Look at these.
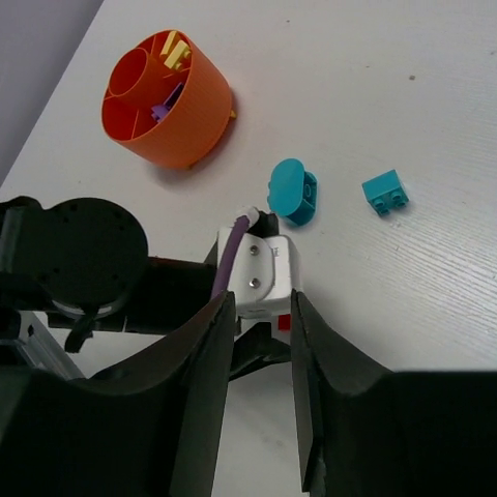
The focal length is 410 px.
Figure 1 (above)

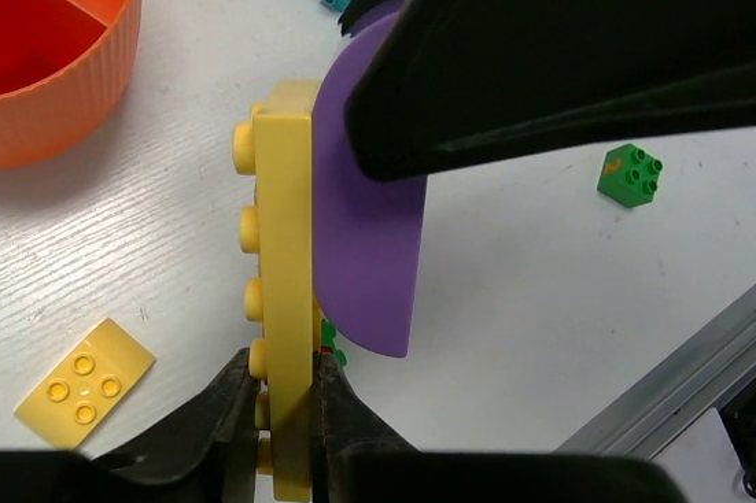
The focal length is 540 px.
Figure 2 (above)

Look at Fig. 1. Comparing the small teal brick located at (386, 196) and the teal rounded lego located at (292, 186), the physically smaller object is the small teal brick.
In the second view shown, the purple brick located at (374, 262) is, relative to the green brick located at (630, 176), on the left.
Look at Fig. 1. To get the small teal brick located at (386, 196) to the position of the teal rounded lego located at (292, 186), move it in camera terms 82mm to the left, 16mm up and 47mm forward.
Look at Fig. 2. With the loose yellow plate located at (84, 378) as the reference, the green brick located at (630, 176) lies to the right in the picture.
